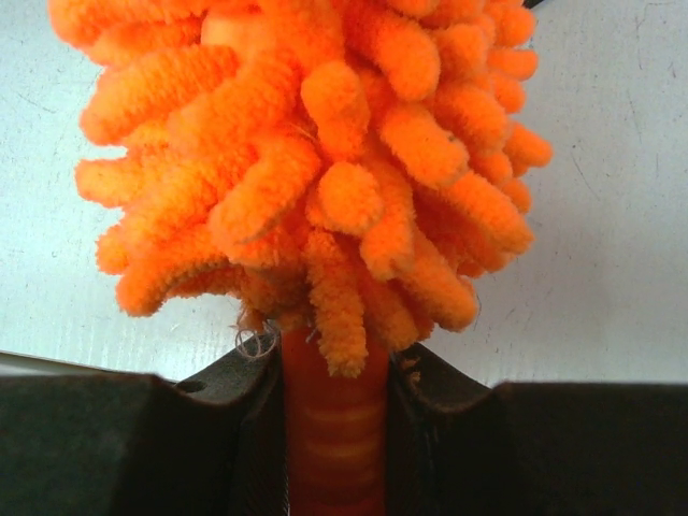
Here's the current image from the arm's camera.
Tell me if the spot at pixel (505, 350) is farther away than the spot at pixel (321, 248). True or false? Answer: True.
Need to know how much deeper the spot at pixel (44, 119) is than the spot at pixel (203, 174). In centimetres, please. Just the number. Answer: 14.1
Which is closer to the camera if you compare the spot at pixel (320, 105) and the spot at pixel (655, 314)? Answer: spot at pixel (320, 105)
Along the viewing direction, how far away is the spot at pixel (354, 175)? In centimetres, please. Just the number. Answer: 7.1
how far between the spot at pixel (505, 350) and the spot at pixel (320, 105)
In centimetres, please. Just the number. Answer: 15.0
